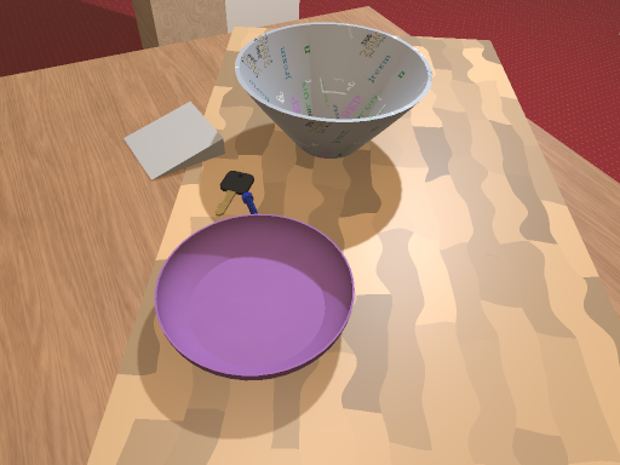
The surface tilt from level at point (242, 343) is 0 degrees.
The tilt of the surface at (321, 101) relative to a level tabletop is 54 degrees.
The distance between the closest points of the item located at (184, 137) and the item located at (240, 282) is 4.0 inches.
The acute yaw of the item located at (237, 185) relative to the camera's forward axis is 14 degrees.
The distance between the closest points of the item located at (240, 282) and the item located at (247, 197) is 0.7 inches.
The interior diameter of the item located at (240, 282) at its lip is 5.0 inches.
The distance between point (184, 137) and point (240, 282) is 6.8 inches.
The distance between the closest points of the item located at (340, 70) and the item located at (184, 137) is 1.8 inches.
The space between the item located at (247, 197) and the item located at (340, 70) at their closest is 2.4 inches.
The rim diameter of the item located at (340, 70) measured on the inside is 6.3 inches.
